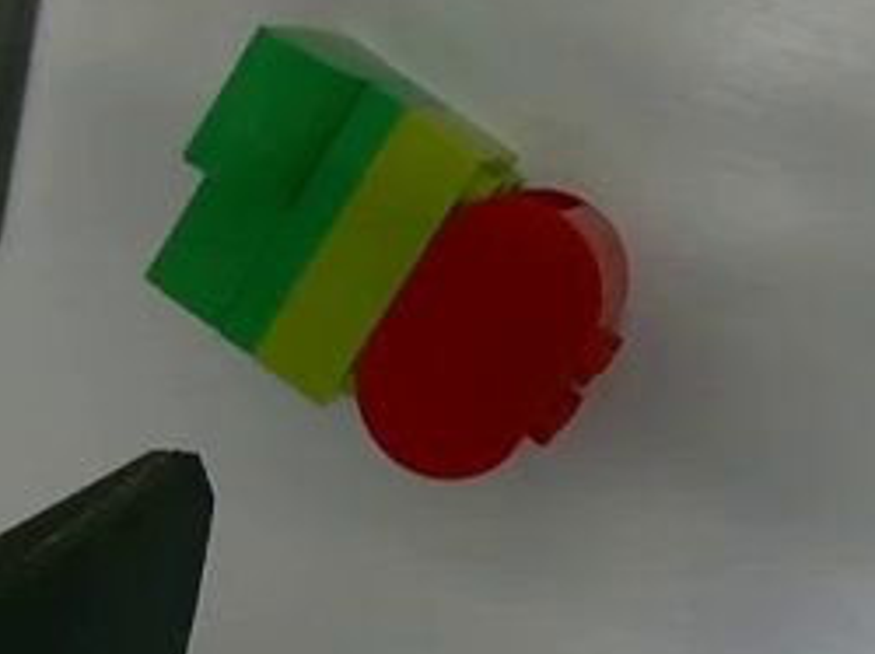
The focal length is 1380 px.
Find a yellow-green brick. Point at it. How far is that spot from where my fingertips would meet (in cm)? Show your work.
Where the fingertips would meet: at (612, 479), depth ≈ 14.9 cm
Yellow-green brick: at (439, 159), depth ≈ 27.8 cm
Forward = object depth - fingertip depth = 27.8 - 14.9 = 12.9 cm
Right of the fingertips ≈ -3.7 cm
Down from the fingertips ≈ -4.6 cm
Distance = √(forward² + right² + down²) = √(12.9² + (-3.7)² + (-4.6)²) = 14.2 cm
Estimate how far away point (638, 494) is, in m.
0.312
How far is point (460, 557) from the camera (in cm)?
32.1
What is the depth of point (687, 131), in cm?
30.1
